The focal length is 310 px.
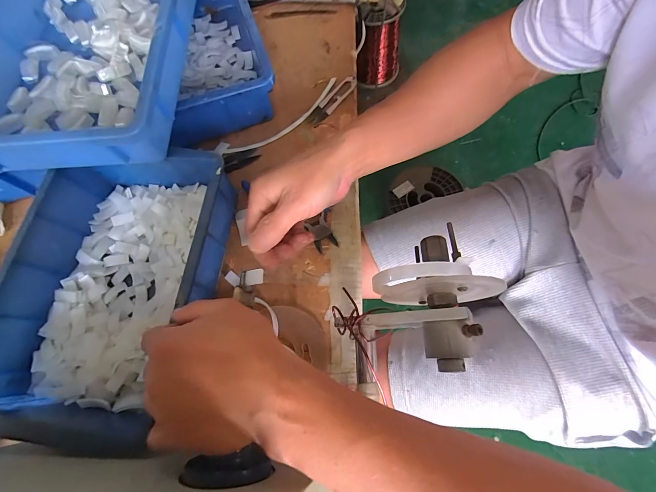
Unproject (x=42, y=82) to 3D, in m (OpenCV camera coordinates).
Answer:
(-0.355, -0.203, 0.389)

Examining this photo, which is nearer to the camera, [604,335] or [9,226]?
[604,335]

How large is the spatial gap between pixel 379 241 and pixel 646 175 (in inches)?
10.65

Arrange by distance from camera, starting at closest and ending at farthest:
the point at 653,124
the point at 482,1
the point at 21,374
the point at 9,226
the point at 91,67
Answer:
the point at 653,124, the point at 21,374, the point at 91,67, the point at 9,226, the point at 482,1

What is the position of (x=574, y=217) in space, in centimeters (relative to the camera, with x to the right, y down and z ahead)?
(27.6, -3.2, 35.1)

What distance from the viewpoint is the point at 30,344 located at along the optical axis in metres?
0.345

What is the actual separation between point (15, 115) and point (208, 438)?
0.440 m

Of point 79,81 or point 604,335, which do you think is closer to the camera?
point 604,335

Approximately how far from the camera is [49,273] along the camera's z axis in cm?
36.2

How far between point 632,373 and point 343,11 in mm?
633

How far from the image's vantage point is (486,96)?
1.106 ft

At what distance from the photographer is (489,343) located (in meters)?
0.391

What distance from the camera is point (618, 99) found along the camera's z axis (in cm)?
24.7

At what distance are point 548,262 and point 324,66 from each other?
1.374 ft

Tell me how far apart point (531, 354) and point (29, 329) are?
567mm

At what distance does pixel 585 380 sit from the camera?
1.105 ft

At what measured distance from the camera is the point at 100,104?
1.187ft

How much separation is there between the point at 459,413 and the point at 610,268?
0.231 meters

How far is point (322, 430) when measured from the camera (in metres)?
0.170

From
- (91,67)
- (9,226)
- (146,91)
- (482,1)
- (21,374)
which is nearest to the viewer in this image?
(146,91)

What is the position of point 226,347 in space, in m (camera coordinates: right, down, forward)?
(-0.064, 0.065, 0.198)

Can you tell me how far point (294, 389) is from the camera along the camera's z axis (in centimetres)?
18.2

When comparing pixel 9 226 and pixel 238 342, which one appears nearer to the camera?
pixel 238 342
